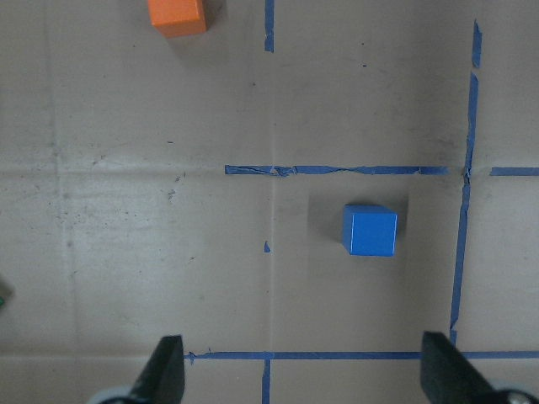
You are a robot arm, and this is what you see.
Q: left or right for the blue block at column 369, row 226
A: right
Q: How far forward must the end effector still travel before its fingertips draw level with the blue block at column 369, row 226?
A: 0.26 metres
